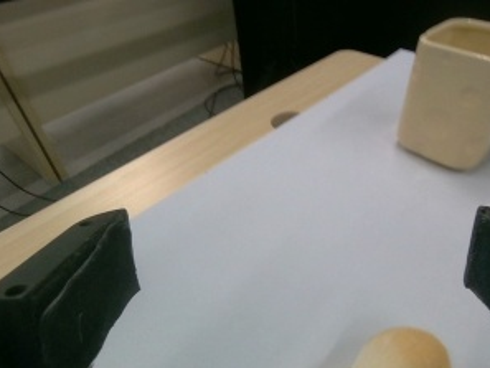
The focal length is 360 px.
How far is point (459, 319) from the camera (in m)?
0.232
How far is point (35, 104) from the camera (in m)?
1.218
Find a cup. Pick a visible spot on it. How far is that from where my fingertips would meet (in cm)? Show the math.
Where the fingertips would meet: at (294, 222), depth ≈ 11.4 cm
Cup: at (475, 56), depth ≈ 27.0 cm
Forward = object depth − fingertip depth = 27.0 − 11.4 = 15.6 cm
Right of the fingertips ≈ 15.1 cm
Down from the fingertips ≈ -11.5 cm
Straight-line distance = √(forward² + right² + down²) = √(15.6² + 15.1² + (-11.5)²) = 24.6 cm
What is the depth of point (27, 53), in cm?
113.7
